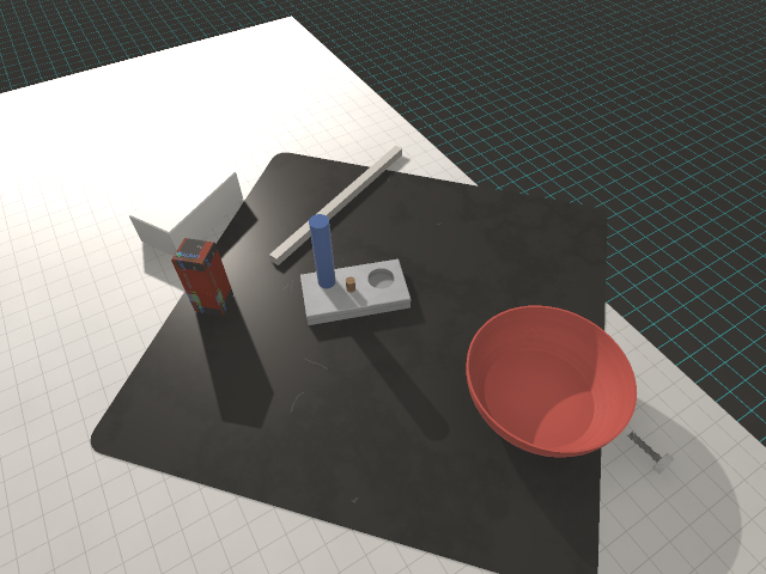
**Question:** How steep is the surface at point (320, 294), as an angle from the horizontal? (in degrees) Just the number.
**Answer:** 1

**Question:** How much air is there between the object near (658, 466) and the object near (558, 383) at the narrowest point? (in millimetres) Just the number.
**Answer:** 16

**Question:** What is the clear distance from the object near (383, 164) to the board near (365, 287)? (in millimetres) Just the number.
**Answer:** 31

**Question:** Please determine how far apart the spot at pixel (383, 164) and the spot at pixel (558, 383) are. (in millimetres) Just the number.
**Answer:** 282

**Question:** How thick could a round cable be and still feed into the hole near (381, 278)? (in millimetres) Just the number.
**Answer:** 22

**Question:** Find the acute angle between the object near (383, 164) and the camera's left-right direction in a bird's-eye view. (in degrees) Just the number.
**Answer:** 54

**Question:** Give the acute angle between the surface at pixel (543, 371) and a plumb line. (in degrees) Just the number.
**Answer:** 90

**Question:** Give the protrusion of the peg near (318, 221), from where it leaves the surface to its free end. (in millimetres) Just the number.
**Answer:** 70

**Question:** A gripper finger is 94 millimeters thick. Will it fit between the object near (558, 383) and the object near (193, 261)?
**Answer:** Yes

